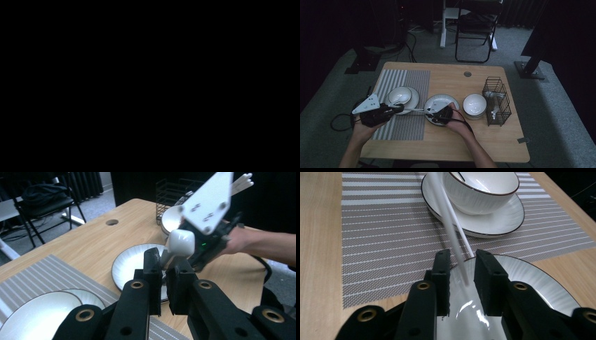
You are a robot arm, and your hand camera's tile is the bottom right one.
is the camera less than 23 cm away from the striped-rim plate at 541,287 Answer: Yes.
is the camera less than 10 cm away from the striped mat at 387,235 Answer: No.
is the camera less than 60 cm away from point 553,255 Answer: Yes.
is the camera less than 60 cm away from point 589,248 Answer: Yes.
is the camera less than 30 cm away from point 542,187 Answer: No.
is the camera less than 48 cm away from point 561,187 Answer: No.
